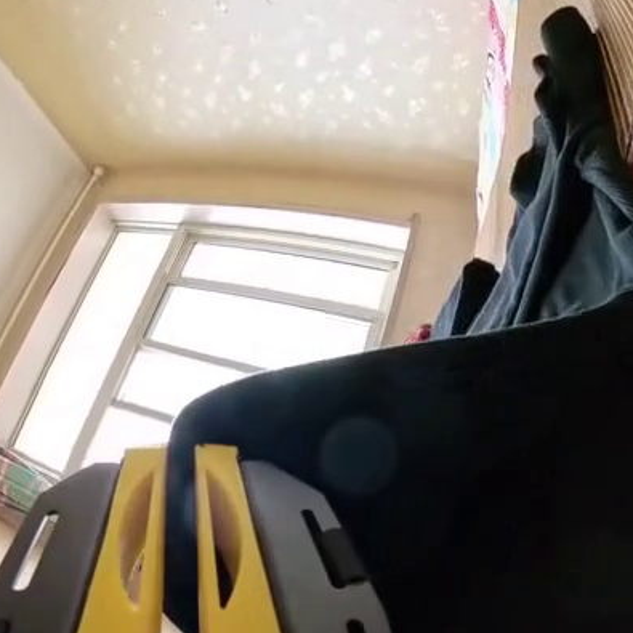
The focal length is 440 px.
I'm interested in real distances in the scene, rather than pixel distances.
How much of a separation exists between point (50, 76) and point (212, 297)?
160.8cm

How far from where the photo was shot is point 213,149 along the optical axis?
2.533 meters

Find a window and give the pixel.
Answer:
[204, 332]

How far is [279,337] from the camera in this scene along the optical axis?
229.1 centimetres

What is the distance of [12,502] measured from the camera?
5.298 ft

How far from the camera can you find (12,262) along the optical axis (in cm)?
235.7

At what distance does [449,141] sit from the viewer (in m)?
2.090

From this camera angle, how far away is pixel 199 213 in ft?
8.595

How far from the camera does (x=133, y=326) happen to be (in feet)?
7.840

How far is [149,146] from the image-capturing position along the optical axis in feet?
8.502

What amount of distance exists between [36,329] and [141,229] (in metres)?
0.954

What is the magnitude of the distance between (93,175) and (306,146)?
4.713 ft

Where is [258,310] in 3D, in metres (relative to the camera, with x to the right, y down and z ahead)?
(-0.301, -0.037, 2.390)

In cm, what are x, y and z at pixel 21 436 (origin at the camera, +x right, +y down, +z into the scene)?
(-174.4, 64.2, 217.0)

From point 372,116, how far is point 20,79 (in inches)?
77.50
